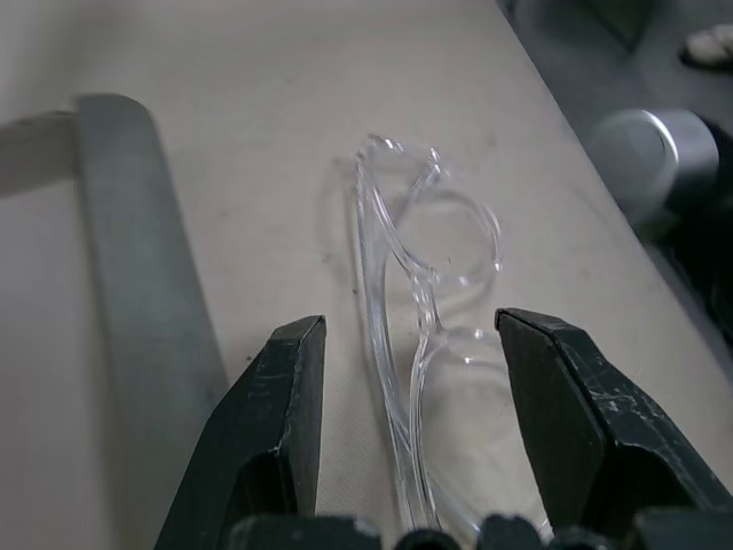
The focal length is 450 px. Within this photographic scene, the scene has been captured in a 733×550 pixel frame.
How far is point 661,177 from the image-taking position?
299 millimetres

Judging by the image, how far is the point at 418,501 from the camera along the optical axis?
0.352ft

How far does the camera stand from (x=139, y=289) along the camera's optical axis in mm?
114

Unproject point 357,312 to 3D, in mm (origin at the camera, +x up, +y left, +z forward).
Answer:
(-10, 2, 129)

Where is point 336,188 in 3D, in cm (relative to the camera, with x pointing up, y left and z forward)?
(2.9, 1.0, 14.7)

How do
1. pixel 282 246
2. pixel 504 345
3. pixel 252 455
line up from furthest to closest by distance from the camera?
pixel 282 246
pixel 504 345
pixel 252 455

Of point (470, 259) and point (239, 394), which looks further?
point (470, 259)

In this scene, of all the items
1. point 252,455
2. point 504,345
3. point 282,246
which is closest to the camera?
point 252,455

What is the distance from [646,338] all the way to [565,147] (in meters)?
0.07

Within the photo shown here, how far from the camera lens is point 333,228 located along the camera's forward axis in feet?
0.46

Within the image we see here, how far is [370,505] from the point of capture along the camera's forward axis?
10.7cm

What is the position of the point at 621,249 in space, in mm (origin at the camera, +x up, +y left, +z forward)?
(9, -81, 142)

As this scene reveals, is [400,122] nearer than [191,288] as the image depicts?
No

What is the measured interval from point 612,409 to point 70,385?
0.371 ft

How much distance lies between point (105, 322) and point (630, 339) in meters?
0.14

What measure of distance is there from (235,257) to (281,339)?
2.17 inches

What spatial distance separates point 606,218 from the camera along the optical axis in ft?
0.48

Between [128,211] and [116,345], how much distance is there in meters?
0.04

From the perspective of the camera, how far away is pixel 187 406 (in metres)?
0.10

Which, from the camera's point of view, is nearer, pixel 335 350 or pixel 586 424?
pixel 586 424

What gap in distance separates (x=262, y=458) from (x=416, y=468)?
0.06 metres

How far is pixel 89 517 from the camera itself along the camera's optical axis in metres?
0.09

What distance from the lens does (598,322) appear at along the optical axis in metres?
0.13
